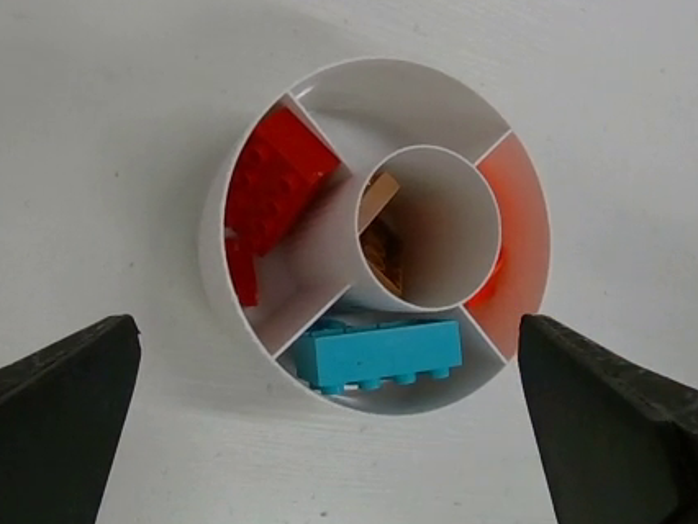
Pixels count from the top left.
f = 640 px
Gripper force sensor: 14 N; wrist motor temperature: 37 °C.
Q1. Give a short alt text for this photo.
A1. Toy bricks in a divided round container

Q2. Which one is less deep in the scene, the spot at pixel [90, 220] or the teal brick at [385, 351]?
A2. the teal brick at [385, 351]

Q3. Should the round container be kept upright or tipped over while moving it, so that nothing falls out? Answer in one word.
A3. Upright

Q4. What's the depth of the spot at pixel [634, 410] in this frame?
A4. roughly 8.9 cm

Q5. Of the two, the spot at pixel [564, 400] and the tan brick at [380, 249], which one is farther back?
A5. the tan brick at [380, 249]

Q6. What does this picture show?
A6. A round white container with several compartments holding colorful pieces, including toy bricks, sits on a pale surface between two dark gripper fingers.

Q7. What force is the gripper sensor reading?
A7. The gripper force sensor reads 14 N.

